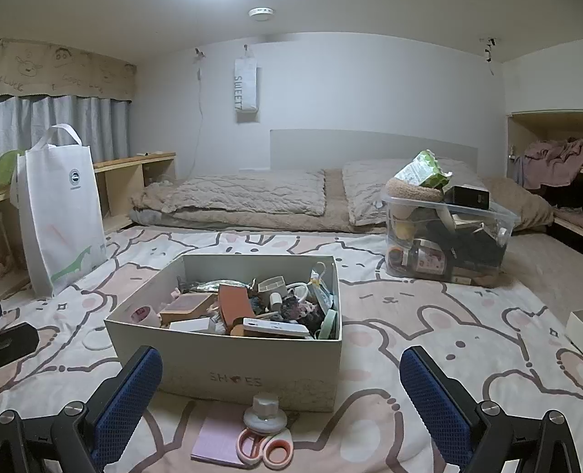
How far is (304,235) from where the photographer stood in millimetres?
944

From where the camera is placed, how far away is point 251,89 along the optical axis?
4.155 ft

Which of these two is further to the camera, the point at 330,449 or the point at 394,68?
the point at 394,68

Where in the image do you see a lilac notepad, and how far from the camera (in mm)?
(214,446), 236 mm

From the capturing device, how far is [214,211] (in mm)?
1089

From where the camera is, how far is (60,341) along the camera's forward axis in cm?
37.2

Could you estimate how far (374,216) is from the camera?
1.041 m

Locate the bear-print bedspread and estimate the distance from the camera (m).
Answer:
(440, 346), 0.405 m

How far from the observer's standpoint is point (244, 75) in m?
1.239

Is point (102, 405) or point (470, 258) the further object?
point (470, 258)

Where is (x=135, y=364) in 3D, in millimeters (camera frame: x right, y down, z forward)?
(-57, 45, 83)

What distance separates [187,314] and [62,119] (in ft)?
4.149

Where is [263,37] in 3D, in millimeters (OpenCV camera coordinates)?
(-138, -1090, 1243)

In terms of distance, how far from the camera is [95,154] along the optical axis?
1.179 metres

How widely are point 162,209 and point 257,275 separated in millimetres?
773

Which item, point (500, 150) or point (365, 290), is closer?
point (365, 290)

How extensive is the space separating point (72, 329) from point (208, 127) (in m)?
1.295

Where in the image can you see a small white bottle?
(265, 414)

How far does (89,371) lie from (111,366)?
4.2 centimetres

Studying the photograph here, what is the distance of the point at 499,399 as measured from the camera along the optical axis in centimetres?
26.0
